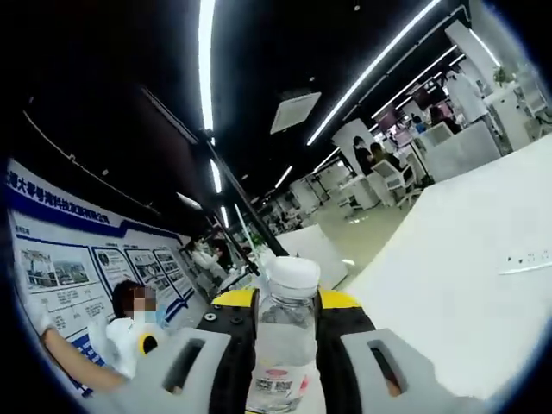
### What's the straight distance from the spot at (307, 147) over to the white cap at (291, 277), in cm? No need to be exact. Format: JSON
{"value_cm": 547}

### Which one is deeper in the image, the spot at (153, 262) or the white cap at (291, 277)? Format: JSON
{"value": "spot at (153, 262)"}

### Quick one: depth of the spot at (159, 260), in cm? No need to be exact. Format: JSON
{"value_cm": 286}

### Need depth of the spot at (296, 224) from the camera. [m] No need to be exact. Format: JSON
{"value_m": 4.92}

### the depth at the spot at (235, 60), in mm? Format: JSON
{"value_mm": 1575}

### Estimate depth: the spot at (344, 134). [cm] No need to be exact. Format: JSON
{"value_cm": 503}

